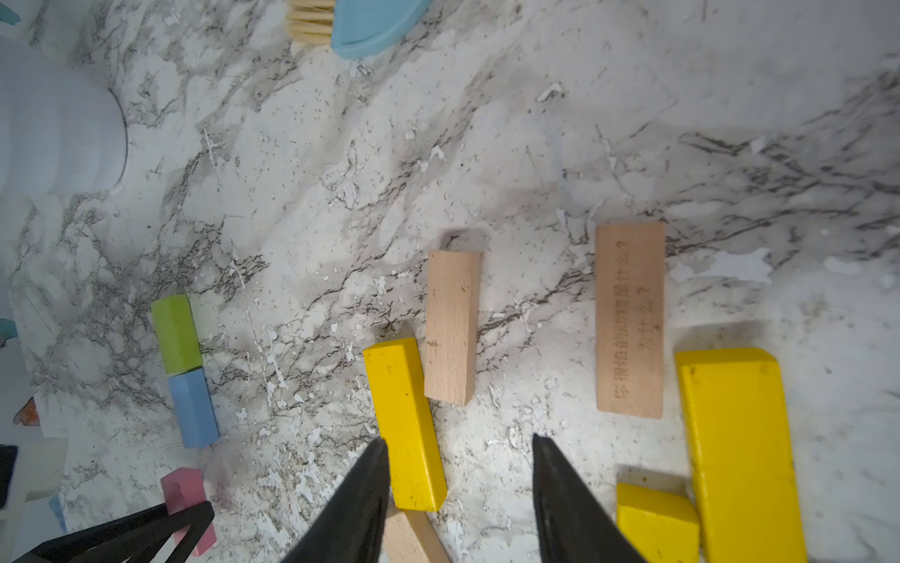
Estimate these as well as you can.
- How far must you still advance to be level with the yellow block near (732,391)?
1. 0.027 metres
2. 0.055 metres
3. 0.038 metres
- 1
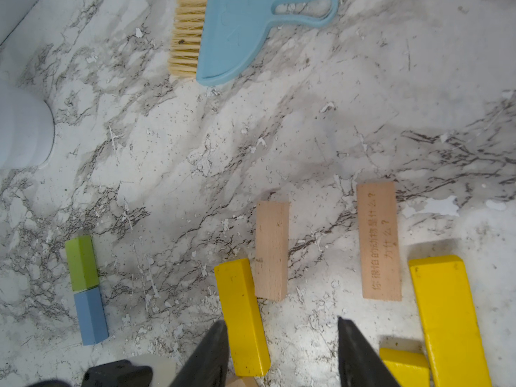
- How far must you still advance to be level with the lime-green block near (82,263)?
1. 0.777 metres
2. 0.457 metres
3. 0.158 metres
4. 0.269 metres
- 3
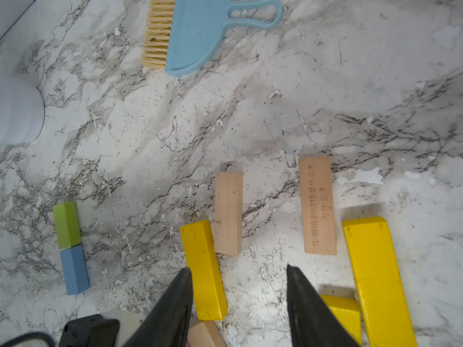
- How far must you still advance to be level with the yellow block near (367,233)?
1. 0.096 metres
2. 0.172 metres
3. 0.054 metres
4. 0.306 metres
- 3
